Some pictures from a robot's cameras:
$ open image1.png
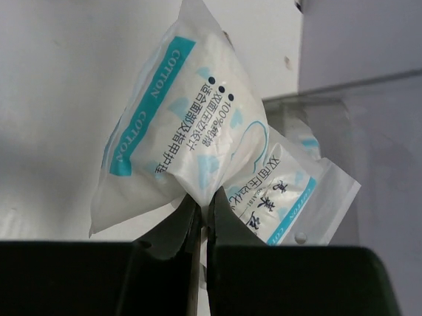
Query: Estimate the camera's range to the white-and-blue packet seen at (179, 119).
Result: Approx. 12.0 centimeters
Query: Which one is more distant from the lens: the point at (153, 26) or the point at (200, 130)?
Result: The point at (153, 26)
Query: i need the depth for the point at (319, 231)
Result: Approx. 17.3 centimeters
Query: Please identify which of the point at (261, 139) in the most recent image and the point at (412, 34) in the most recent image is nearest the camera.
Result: The point at (261, 139) in the most recent image
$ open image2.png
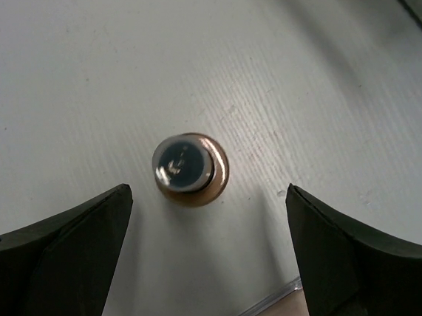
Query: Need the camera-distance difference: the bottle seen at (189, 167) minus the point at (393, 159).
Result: Approx. -8.9 centimeters
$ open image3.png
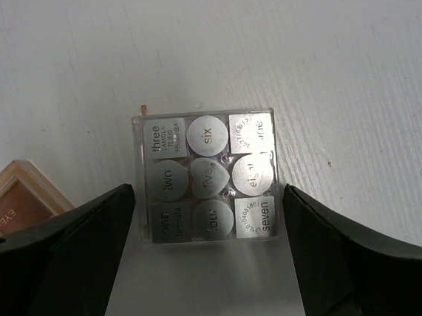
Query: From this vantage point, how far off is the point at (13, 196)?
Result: Approx. 14.7 centimeters
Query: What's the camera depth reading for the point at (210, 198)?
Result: Approx. 13.9 centimeters
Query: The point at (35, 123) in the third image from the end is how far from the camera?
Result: Approx. 27.7 centimeters
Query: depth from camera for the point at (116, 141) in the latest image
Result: Approx. 15.2 centimeters
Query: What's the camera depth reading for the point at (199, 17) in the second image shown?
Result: Approx. 20.2 centimeters
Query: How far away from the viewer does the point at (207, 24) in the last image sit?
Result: Approx. 15.4 centimeters
